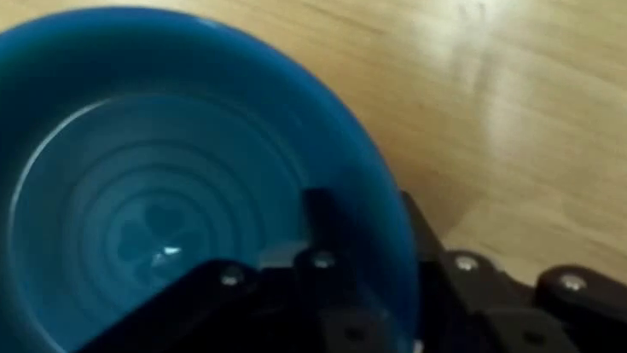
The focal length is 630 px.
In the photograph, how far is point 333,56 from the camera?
18.5 centimetres

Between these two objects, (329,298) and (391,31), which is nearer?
(329,298)

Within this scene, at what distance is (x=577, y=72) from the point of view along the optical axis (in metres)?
0.162

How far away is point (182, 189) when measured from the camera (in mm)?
175

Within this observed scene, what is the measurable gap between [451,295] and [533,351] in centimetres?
2.7

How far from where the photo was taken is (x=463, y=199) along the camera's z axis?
0.179 meters

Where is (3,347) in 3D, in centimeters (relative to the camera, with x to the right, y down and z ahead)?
(-8.6, 4.8, 16.8)

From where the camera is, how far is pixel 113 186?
0.574 ft

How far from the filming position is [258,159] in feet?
0.560

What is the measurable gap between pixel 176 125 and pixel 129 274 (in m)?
0.047

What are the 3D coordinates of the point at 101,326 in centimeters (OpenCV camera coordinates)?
(-6.2, 4.4, 18.0)

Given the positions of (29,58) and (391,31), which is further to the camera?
(391,31)

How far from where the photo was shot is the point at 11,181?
0.558 ft

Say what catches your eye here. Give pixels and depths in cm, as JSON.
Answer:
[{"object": "bowl", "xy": [153, 149], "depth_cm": 17.2}]

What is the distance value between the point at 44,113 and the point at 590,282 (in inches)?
5.36

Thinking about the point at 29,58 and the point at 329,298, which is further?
the point at 29,58

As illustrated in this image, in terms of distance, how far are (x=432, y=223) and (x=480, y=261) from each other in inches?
2.14

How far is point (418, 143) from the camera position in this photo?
0.181 meters
